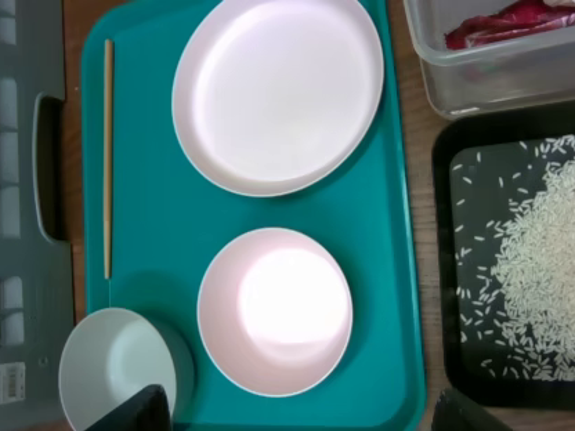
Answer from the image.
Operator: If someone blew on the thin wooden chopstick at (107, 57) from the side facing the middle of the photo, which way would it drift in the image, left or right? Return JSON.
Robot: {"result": "left"}
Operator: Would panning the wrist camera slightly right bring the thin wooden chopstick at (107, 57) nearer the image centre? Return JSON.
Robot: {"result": "no"}
